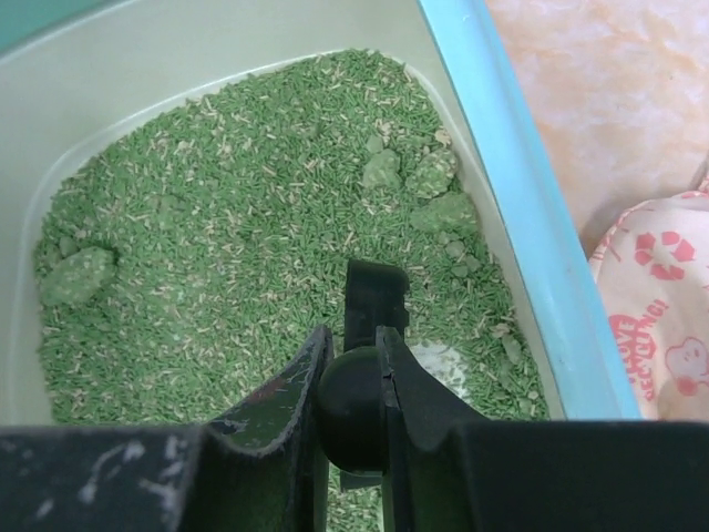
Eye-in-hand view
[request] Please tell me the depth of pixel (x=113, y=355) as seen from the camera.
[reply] 317mm
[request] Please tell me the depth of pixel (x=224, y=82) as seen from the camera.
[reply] 324mm
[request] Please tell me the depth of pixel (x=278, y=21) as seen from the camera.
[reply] 288mm
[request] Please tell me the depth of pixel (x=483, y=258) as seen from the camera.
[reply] 286mm
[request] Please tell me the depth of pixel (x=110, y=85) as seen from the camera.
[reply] 298mm
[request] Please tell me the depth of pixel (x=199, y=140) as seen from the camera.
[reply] 325mm
